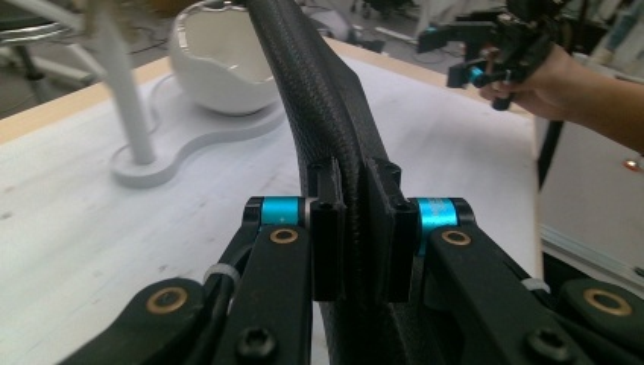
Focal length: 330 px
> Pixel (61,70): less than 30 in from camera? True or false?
false
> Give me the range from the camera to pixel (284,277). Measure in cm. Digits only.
6.2
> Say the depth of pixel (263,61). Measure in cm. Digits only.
41.0
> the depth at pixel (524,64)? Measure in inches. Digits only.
12.5
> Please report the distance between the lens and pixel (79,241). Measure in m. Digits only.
0.254
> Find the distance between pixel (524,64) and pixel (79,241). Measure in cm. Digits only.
42.3
